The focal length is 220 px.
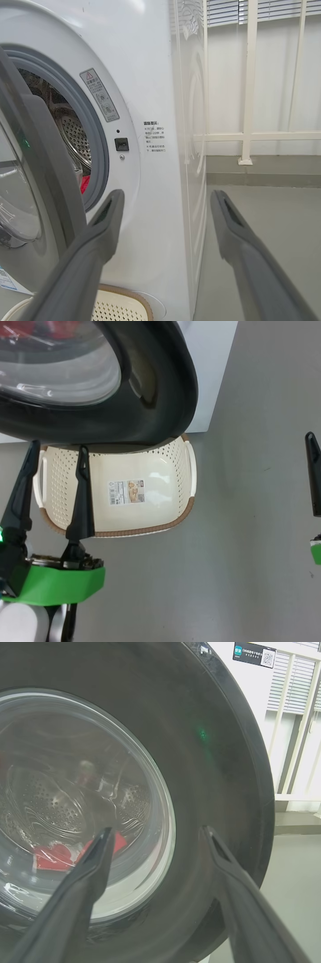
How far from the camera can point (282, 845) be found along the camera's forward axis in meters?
1.30

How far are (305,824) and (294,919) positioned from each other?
3.068 ft

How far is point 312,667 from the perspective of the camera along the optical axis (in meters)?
1.33

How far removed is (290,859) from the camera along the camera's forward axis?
1166 mm

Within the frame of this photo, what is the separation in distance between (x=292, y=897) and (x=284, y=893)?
3.6 centimetres

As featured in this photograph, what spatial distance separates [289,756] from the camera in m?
1.58

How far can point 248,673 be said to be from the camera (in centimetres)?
31.5

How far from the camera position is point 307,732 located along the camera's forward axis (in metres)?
1.51

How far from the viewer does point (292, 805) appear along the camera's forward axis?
1749mm

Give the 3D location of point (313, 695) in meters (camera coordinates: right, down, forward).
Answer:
(0.970, -0.680, 1.381)

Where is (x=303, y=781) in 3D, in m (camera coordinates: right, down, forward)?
(1.088, -0.163, 1.648)

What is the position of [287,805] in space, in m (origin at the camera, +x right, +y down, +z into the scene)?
(1.019, 0.025, 1.742)

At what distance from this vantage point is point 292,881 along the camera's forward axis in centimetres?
97.1

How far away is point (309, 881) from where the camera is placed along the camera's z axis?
3.210 ft
